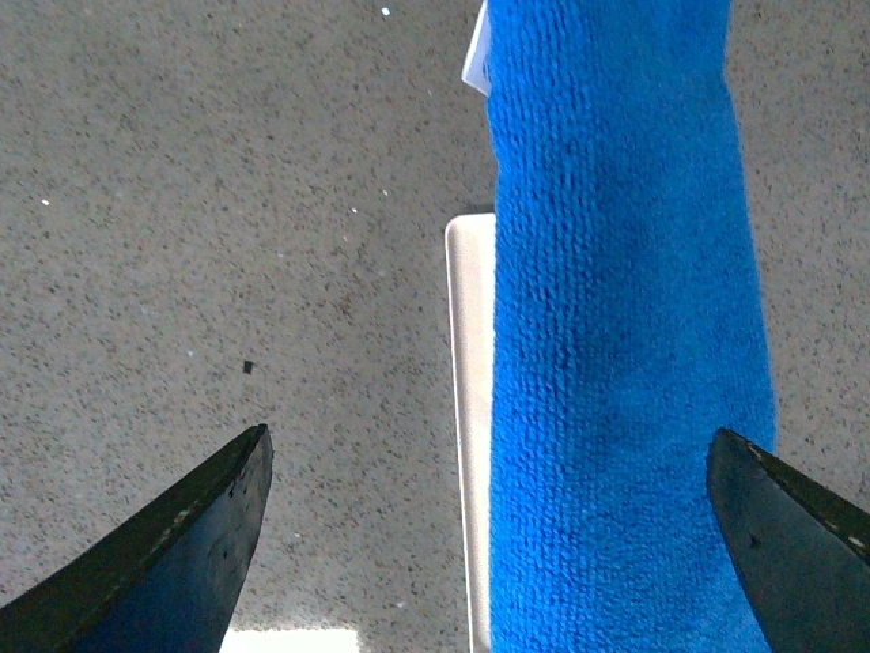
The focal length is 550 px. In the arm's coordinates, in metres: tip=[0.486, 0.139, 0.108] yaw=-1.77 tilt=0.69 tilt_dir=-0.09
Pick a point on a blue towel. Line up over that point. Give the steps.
Blue towel: at (632, 346)
Going straight down, the gripper lands at: (480, 443)
Gap right in the picture ≈ 0.036 m
Gap up in the picture ≈ 0.024 m
Picture right, in the arm's axes = (cos(yaw), sin(yaw)) = (cos(-1.77), sin(-1.77)) = (-0.198, -0.980)
Picture up, in the arm's axes = (-sin(yaw), cos(yaw)) = (0.980, -0.198)
Move = gap right · picture right + gap up · picture up = 0.036 · (-0.198, -0.980) + 0.024 · (0.980, -0.198) = (0.016, -0.040) m
New position = tip + move = (0.486, 0.139) + (0.016, -0.040) = (0.502, 0.099) m
Length of the move = √(0.016² + (-0.040)²) = 0.043 m
Lined up already (within 0.02 m)? 0.043 ≥ 0.02, so no
